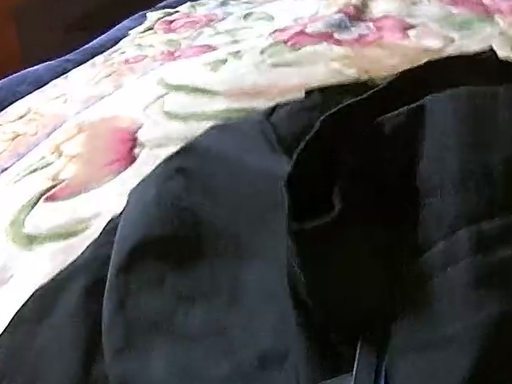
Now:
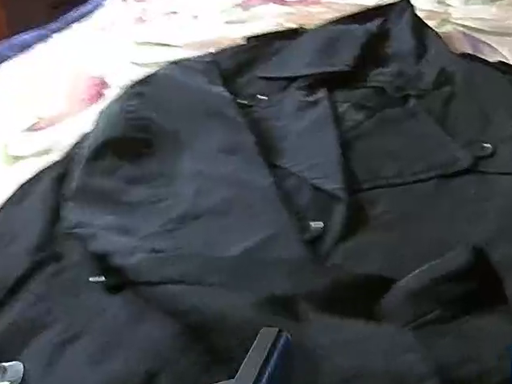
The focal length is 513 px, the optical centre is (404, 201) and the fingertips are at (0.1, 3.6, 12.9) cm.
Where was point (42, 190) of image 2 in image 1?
[69, 306]
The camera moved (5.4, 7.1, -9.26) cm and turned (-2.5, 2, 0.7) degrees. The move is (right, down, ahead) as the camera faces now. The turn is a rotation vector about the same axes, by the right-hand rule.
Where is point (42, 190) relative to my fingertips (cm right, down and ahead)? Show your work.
Match in image 1: (69, 306)
Lens distortion: too large to triangulate
Estimated depth ≈ 26.4 cm
Right of the camera ≈ -22.8 cm
Down from the camera ≈ -0.7 cm
Offset = (right, down, depth) − fingertips = (-22.8, -0.7, 26.4) − (0.1, 3.6, 12.9) = (-22.9, -4.3, 13.5) cm
Between the fingers? no
